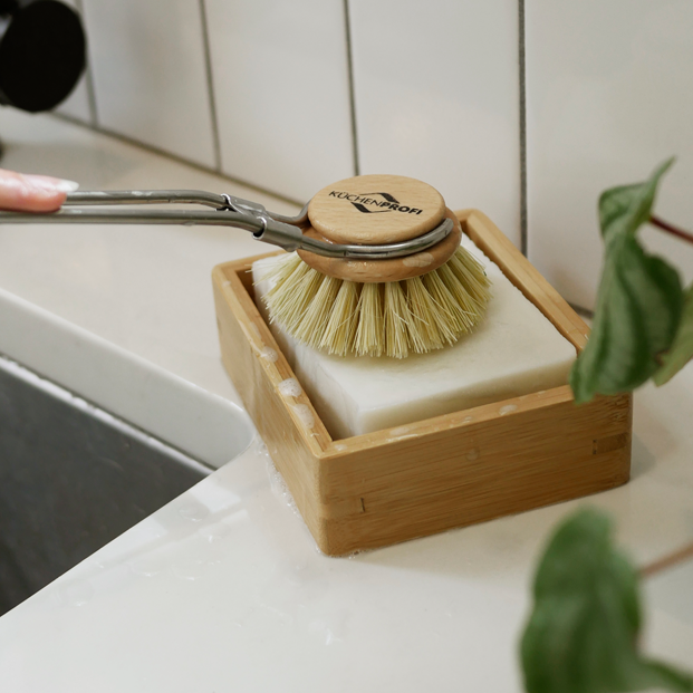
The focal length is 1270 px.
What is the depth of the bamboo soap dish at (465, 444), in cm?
52.7
